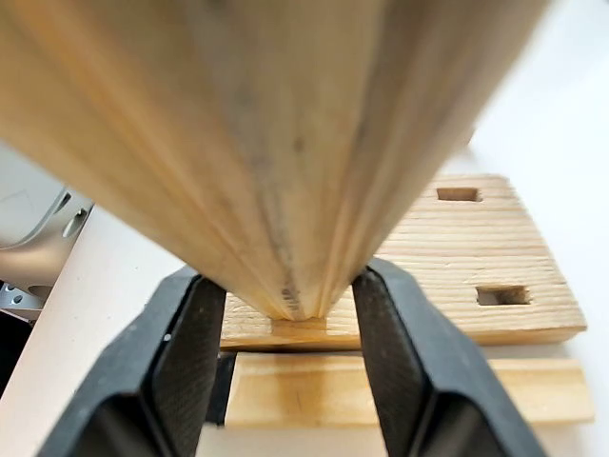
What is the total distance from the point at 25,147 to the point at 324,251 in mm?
51

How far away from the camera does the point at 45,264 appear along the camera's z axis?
219 millimetres

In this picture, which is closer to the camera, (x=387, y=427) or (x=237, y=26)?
(x=237, y=26)

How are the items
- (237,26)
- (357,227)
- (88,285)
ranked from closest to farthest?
(237,26) < (357,227) < (88,285)

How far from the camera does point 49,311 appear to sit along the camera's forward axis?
0.635ft

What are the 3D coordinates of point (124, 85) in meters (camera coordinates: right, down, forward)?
(-0.021, -0.019, 0.035)

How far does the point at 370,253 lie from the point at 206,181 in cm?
4.2

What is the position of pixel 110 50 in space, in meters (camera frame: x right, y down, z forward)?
(-0.022, -0.022, 0.033)

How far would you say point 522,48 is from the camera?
0.037 metres

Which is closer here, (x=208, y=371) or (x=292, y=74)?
(x=292, y=74)

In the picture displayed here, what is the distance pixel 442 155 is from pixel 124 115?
49mm

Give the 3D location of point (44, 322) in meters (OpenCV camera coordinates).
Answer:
(-0.168, 0.051, 0.189)

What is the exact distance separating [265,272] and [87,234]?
0.227 m

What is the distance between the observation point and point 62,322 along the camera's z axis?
7.48 inches

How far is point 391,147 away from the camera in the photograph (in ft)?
0.145

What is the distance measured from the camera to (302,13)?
0.031 m

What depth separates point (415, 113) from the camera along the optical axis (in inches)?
1.60

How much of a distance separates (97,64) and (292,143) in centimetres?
2.5

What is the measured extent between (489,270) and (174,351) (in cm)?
15.8

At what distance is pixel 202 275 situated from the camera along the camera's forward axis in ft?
0.240

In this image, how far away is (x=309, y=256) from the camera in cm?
6.3

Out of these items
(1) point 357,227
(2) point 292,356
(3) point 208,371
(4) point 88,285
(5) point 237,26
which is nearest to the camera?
(5) point 237,26

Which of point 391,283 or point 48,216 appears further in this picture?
point 48,216
